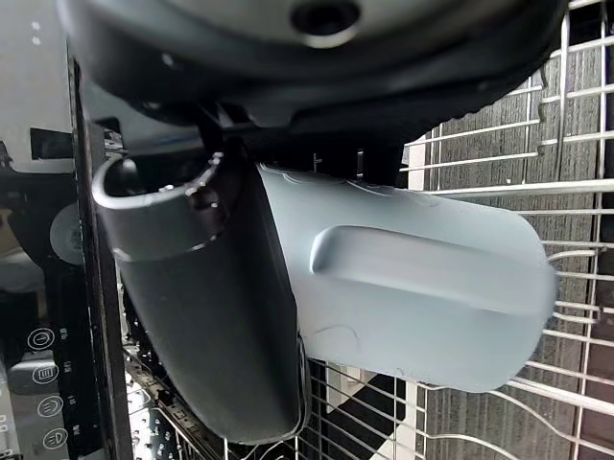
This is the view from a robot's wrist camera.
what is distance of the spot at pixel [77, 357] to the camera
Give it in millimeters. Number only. 212
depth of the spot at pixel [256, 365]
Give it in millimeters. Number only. 77
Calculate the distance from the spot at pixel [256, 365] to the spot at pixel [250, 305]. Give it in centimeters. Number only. 2.0
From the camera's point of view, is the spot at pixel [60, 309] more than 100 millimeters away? yep
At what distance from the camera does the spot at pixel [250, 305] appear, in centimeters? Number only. 7.0
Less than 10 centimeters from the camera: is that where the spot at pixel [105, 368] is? nope
